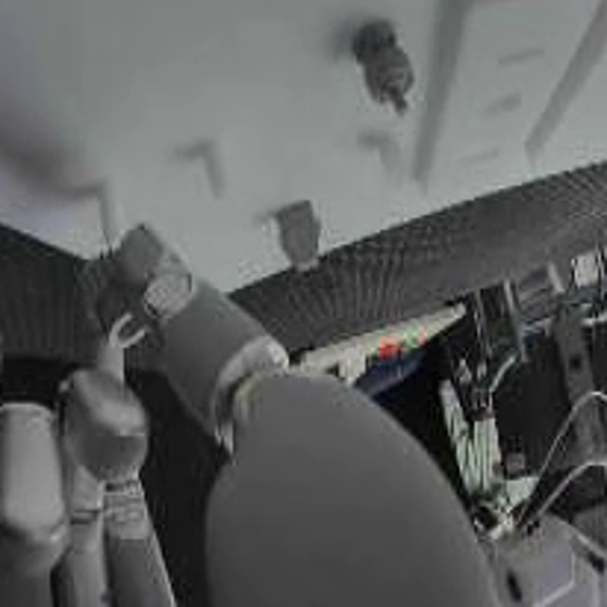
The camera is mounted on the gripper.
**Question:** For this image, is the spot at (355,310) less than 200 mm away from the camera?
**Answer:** no

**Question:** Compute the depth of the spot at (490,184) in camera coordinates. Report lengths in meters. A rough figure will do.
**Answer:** 0.25

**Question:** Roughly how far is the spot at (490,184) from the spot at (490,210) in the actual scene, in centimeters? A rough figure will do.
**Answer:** 7

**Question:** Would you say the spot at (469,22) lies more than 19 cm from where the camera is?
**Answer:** no

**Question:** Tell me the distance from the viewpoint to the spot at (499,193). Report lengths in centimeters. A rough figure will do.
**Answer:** 27

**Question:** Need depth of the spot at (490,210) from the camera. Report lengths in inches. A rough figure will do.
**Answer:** 12

